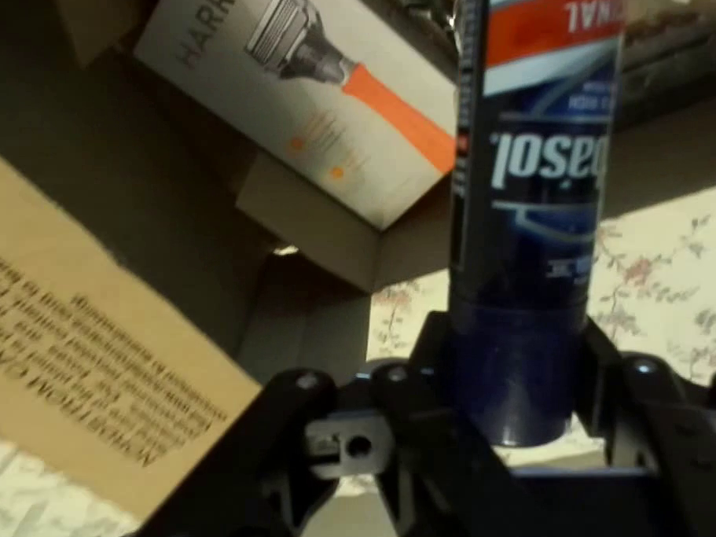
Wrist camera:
How much distance lies between point [347, 326] and point [53, 222], point to point? I need it in inches. No need to be exact. Don't use digits. -> Eight inches
Would you say the dark can @ [541, 156] lies more than 9 inches from where the camera is? Return a boolean. -> False
Any idea how far the dark can @ [541, 156] is from the razor box @ [317, 116]? I need it in inches. No need to be exact. Don't use digits. -> Ten inches
Is distance camera to the razor box @ [317, 116] smaller than 10 inches? Return a boolean. -> False
Could you estimate how far point [422, 358] is from the camera? I need it in inches. No need to be exact. Don't use digits. -> Six inches
Find which of point [48, 308] and point [703, 119] lies farther from the camera. -> Point [703, 119]
